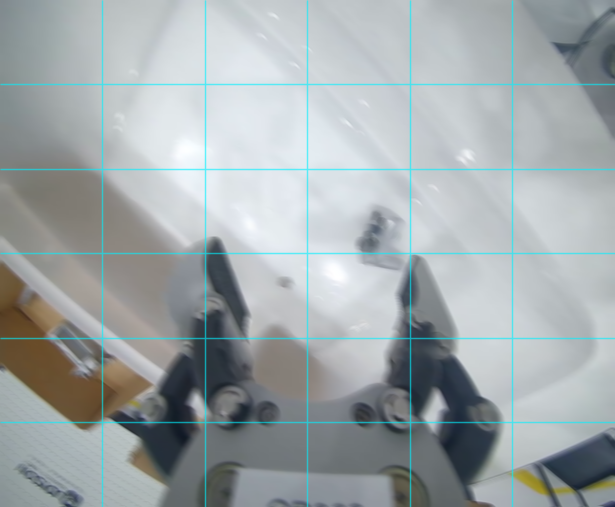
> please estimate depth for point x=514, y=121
Around 13.0 cm.
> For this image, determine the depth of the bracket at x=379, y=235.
Around 15.7 cm.
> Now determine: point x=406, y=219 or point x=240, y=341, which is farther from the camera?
Point x=406, y=219.
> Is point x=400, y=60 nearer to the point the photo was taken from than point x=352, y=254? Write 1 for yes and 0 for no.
1
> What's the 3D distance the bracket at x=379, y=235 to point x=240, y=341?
Around 11.2 cm.
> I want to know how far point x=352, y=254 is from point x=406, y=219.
Around 4.7 cm.
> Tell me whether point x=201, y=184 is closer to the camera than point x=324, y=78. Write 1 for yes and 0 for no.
0
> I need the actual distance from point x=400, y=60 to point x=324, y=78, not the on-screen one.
Around 4.6 cm.
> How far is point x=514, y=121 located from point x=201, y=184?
Around 21.7 cm.
